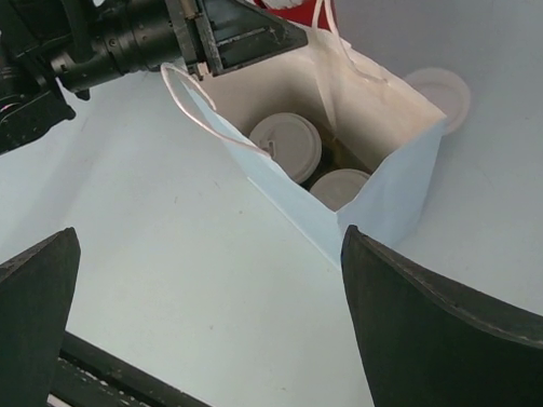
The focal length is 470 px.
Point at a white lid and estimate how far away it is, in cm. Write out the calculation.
Position in the image: (284, 134)
Endpoints: (266, 117), (317, 165)
Size in pixels = sqrt((317 - 266)^2 + (165 - 117)^2) = 70 px
Real size: about 8.7 cm
Depth = focal length * real size / size in pixels = 470 * 8.7 / 70 = 58.4 cm
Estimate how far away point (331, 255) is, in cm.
56.3
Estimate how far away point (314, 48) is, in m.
0.451
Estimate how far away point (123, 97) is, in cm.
81.2
